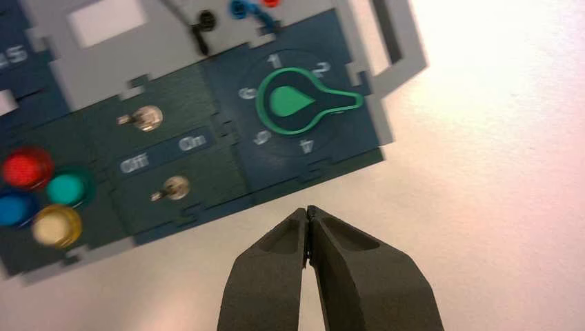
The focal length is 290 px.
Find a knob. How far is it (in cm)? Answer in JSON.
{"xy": [145, 118], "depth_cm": 21.4}
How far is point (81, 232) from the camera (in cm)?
23.3
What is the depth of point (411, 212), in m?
0.252
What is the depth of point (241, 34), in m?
0.205
